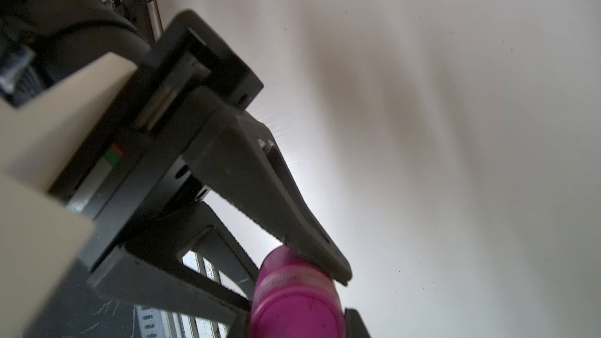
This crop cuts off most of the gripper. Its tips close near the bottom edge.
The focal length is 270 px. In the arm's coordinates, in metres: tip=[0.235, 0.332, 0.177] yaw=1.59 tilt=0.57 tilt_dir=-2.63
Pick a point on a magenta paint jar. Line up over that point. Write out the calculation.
Magenta paint jar: pixel (295, 316)
Spot straight below the gripper: (293, 331)
Offset right in the image ~ 0.004 m
Offset up in the image ~ 0.009 m
Image right, in the arm's axes = (cos(yaw), sin(yaw)) = (cos(1.59), sin(1.59)) = (-0.019, 1.000)
Image up, in the arm's axes = (-sin(yaw), cos(yaw)) = (-1.000, -0.019)
Move = offset right * image right + offset up * image up = 0.004 * (-0.019, 1.000) + 0.009 * (-1.000, -0.019) = (-0.009, 0.004) m
New position = tip + move = (0.235, 0.332) + (-0.009, 0.004) = (0.226, 0.336) m
Distance to move = sqrt((-0.009)**2 + 0.004**2) = 0.010 m
Lined up already (within 0.02 m)? 0.010 < 0.02, so yes
